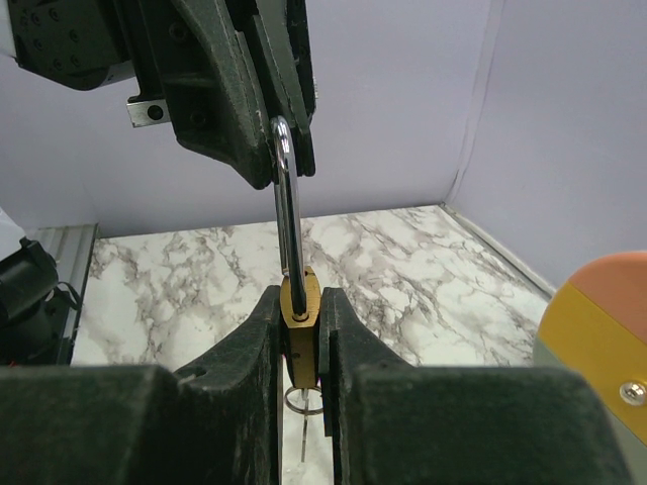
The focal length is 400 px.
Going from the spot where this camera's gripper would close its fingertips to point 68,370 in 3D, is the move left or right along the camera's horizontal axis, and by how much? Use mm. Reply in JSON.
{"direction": "left", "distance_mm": 16}

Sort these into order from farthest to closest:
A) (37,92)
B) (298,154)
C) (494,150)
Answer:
1. (494,150)
2. (37,92)
3. (298,154)

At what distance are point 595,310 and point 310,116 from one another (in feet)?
1.18

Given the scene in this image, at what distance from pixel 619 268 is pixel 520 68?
494 millimetres

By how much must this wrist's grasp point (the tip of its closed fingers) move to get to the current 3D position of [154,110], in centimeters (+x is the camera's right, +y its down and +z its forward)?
(-6.4, -7.3, 1.4)

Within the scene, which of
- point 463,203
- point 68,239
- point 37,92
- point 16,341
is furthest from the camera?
point 463,203

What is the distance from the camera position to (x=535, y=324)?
60.7 centimetres

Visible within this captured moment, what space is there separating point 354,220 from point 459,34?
40.4 centimetres

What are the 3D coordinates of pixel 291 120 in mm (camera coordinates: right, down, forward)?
(-9, -32, 103)

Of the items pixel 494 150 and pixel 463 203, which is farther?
pixel 463 203

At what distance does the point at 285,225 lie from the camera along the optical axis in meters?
0.11

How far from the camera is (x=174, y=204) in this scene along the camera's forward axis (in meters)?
0.75

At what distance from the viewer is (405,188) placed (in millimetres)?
900

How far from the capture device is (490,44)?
2.496ft

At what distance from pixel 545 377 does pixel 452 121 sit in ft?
2.91

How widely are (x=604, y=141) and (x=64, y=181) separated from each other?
858mm

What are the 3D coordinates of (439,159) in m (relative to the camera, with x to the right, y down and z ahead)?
(0.253, -0.189, 0.882)

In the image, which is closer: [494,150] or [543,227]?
[543,227]

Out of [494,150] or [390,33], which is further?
[494,150]

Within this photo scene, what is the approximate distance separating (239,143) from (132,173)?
666mm

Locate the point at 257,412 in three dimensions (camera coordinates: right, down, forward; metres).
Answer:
(-0.011, 0.028, 0.066)

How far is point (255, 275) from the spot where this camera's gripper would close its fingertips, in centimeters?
51.0

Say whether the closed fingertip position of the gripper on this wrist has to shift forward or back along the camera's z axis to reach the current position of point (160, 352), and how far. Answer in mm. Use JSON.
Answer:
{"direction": "forward", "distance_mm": 354}

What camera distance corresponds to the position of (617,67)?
552mm

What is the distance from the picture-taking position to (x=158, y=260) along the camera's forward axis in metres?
0.66

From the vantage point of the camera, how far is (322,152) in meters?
0.78

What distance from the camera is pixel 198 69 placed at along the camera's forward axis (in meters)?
0.15
